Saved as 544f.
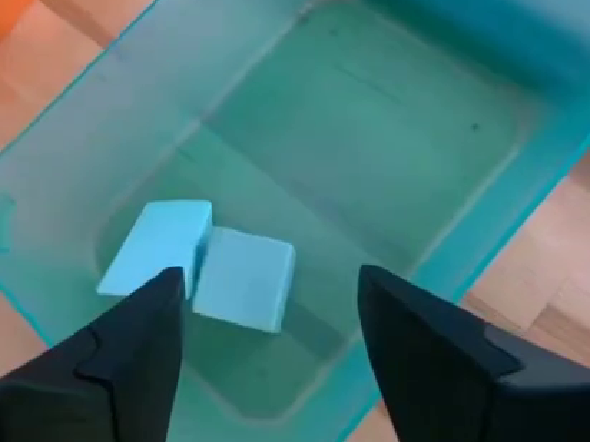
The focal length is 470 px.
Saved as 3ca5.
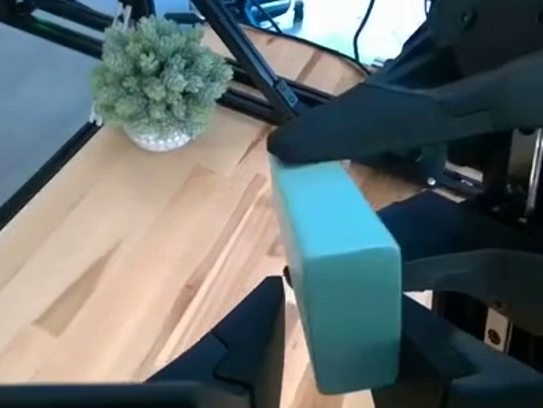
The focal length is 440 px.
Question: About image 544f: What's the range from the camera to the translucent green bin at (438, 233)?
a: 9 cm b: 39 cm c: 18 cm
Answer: c: 18 cm

